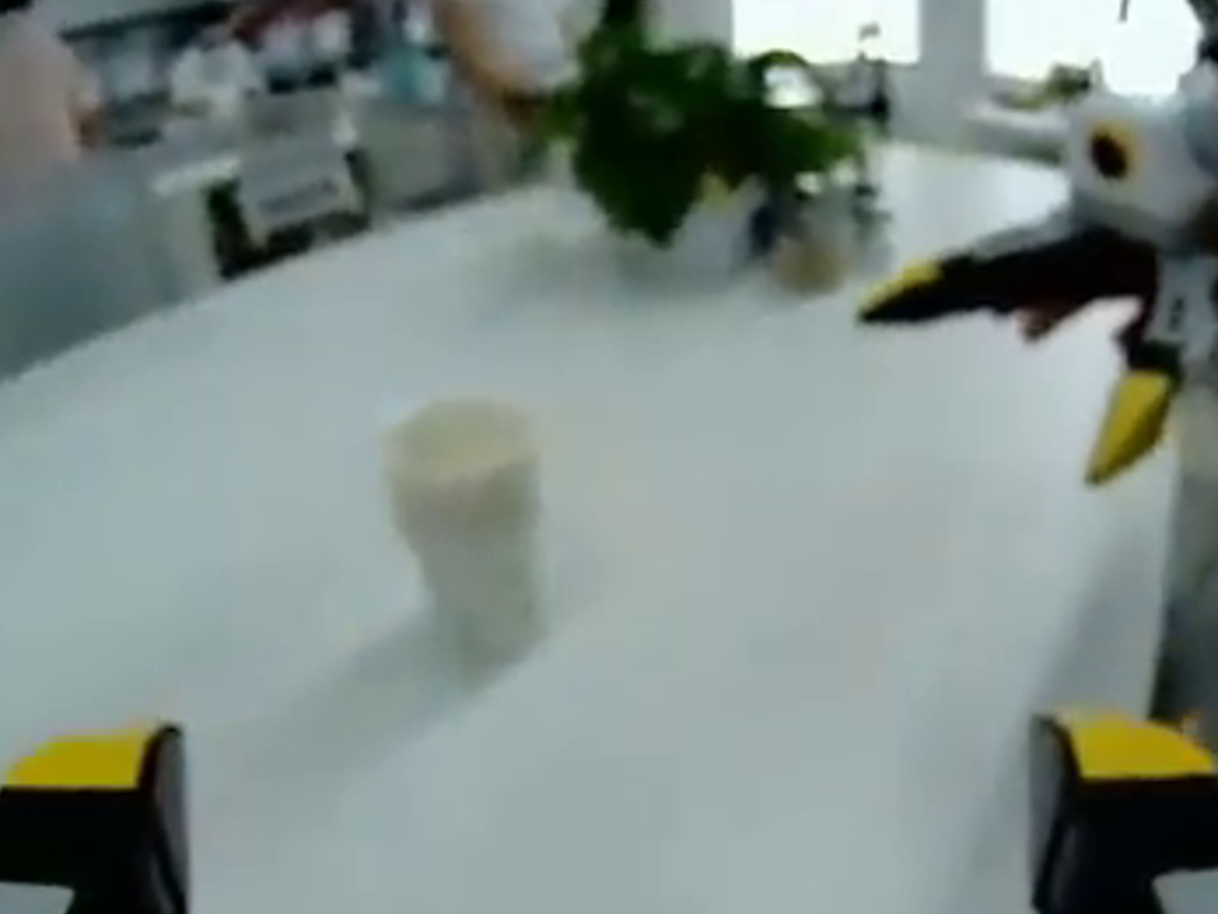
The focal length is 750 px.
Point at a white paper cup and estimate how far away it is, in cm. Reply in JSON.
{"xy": [467, 513], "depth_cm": 31.6}
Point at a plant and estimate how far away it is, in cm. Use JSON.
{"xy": [670, 127], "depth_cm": 71.1}
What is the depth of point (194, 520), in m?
0.50
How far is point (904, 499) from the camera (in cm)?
46.1
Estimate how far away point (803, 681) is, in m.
0.34
